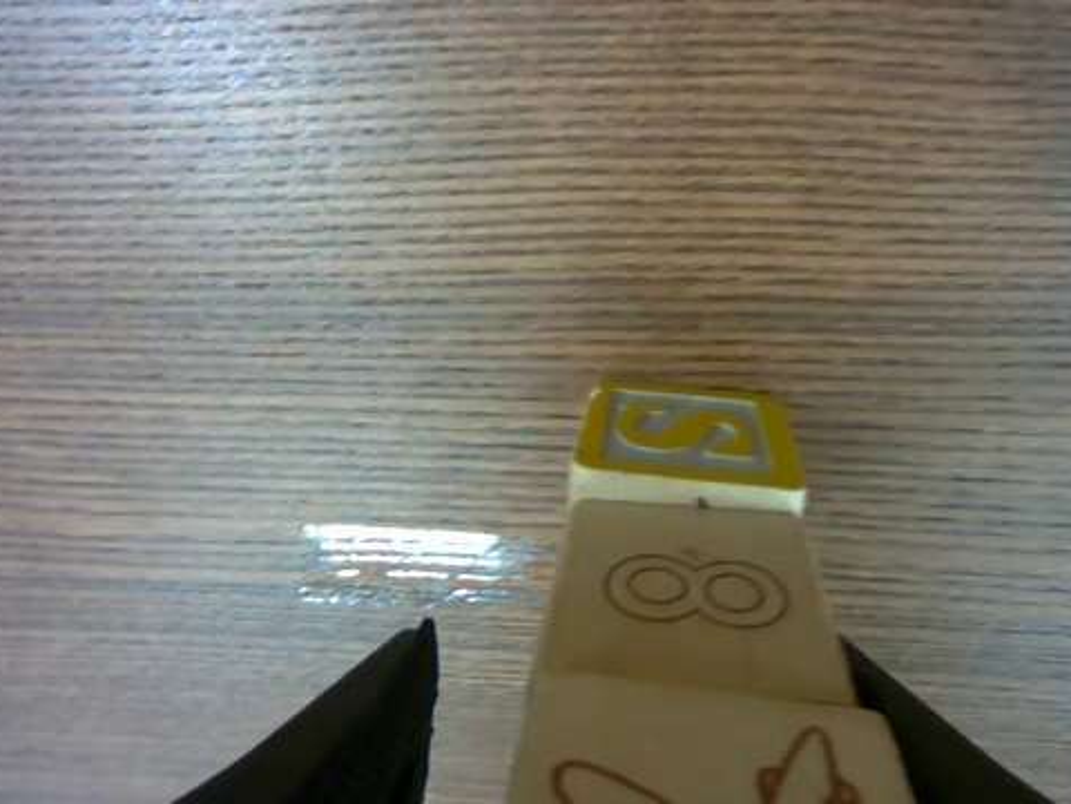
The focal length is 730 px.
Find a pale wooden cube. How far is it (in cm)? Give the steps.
Location: (630, 740)
Endpoints: (523, 738), (891, 738)
Span in the image = 891 - 523 = 368 px
Physical span ≈ 3.1 cm
Distance = focal length * physical span / span in the image = 730 * 3.1 / 368 = 6.1 cm
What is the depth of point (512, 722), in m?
0.15
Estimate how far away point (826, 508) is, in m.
0.12
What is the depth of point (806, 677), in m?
0.07
